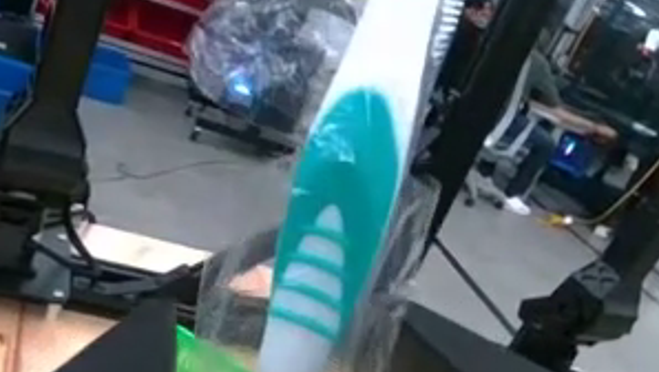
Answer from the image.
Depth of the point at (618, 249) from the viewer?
2.6 feet
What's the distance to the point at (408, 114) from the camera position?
0.3 feet
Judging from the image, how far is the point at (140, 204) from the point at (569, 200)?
11.5 feet
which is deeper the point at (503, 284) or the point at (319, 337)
the point at (503, 284)
